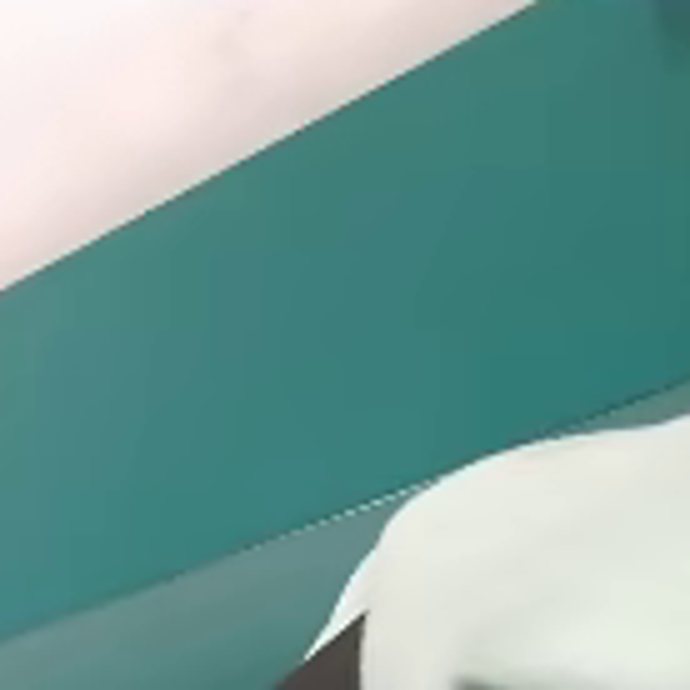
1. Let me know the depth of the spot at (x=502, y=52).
Approximately 31.3 inches.
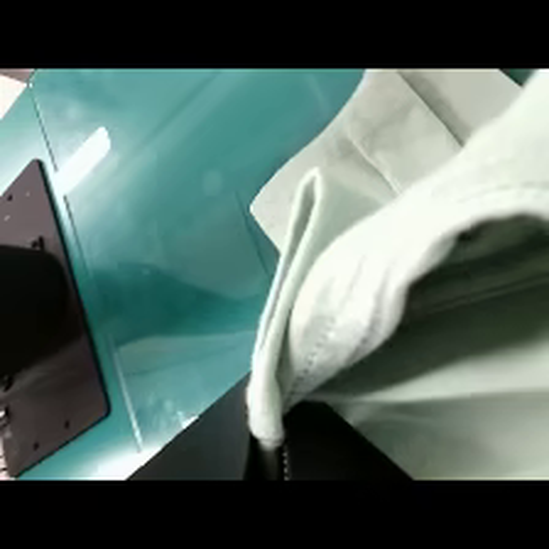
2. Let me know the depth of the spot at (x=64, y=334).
Approximately 21.7 inches.
